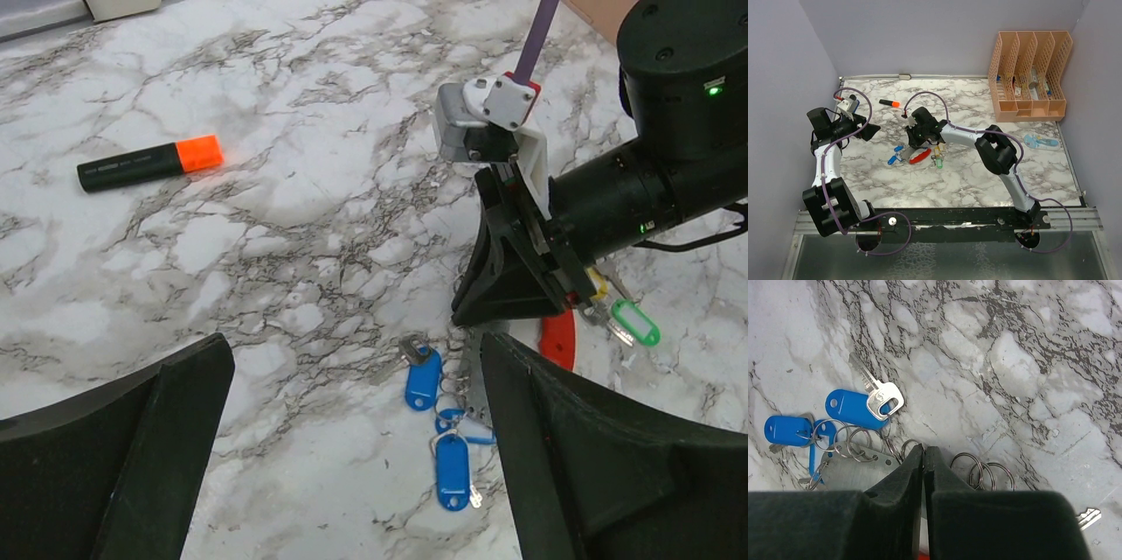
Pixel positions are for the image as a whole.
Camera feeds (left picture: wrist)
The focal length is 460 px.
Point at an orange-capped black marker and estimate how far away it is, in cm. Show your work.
Pixel: (141, 167)
Opposite edges: (79, 180), (221, 149)
Span in pixels = √((221 − 79)² + (180 − 149)²) = 145 px
Actual span ≈ 10.6 cm
Depth = focal length × actual span / span in pixels = 460 × 10.6 / 145 = 33.6 cm
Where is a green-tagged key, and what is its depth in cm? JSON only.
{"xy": [631, 321], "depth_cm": 38.9}
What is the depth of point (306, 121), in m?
0.415
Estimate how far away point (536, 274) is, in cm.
28.0
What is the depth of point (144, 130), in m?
0.379
